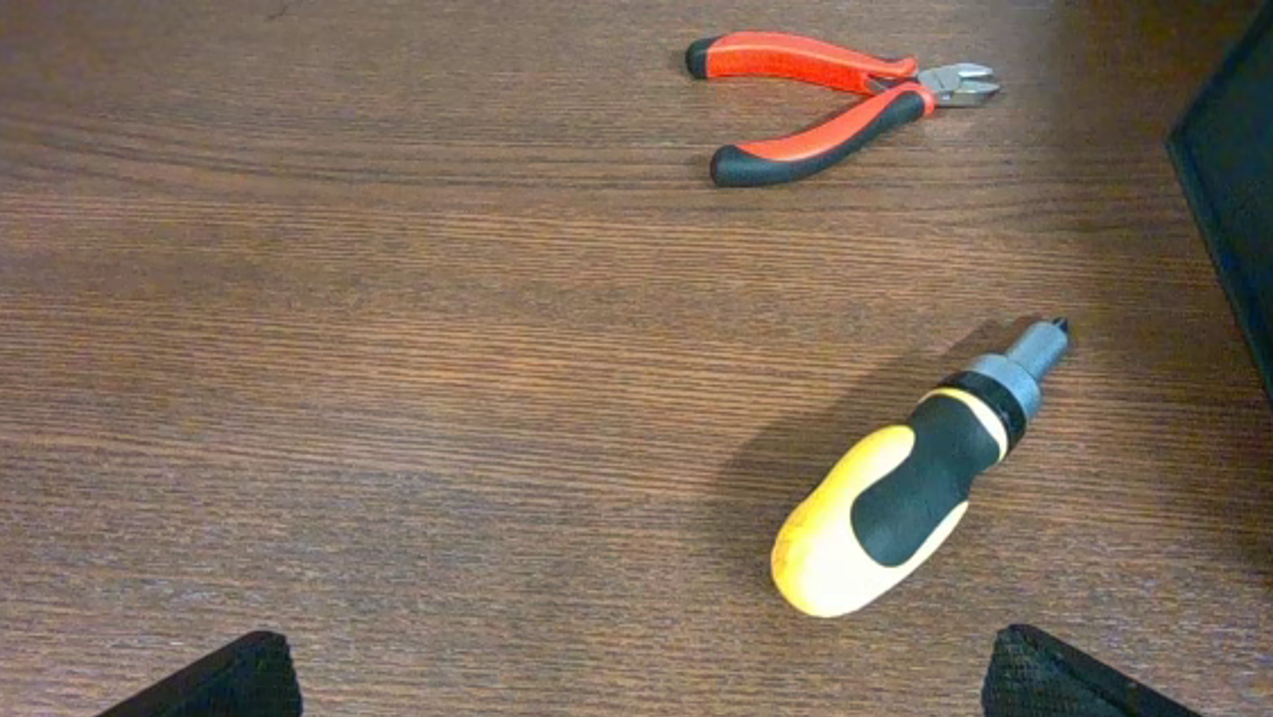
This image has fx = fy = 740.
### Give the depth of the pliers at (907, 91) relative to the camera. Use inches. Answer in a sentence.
The depth of the pliers at (907, 91) is 9.9 in.

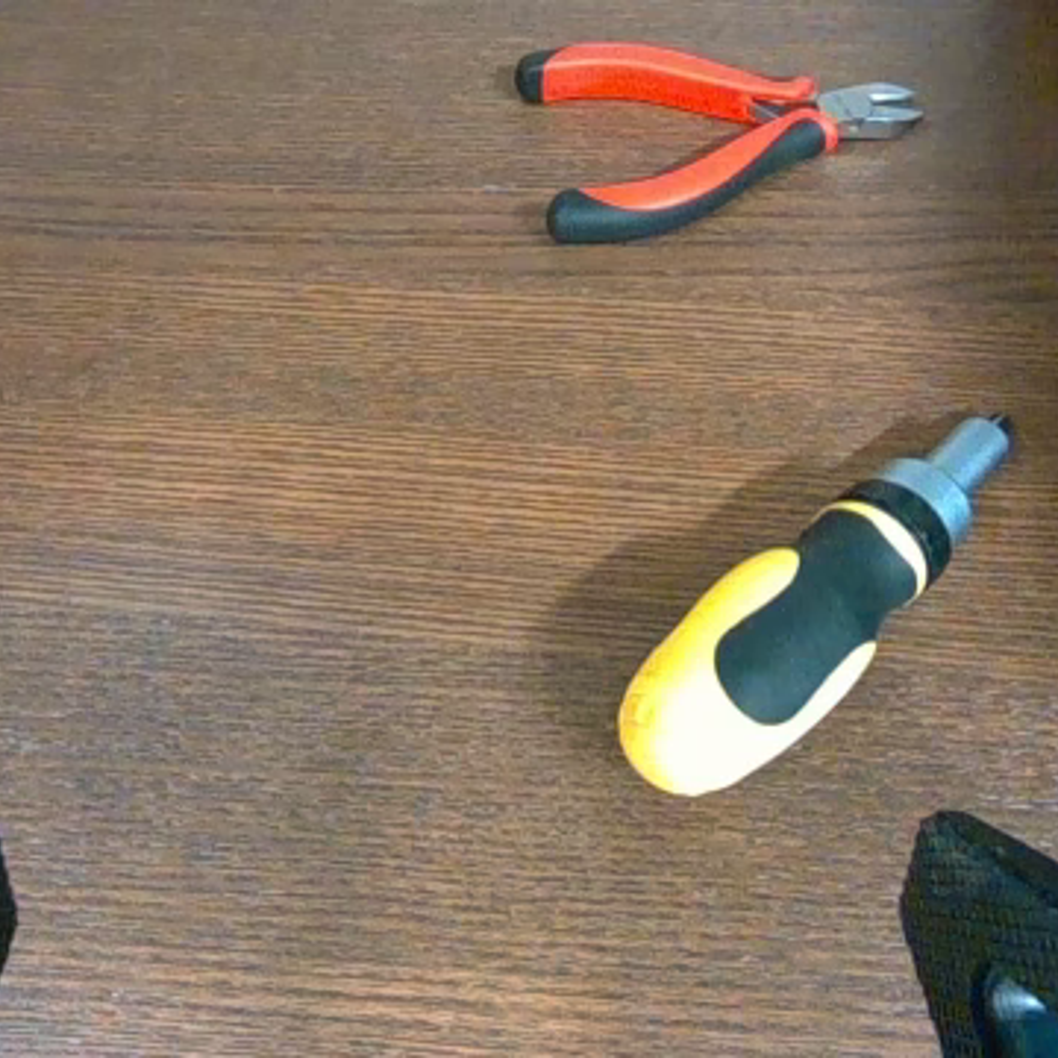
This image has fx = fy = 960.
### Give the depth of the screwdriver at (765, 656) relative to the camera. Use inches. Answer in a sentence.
The depth of the screwdriver at (765, 656) is 6.4 in.

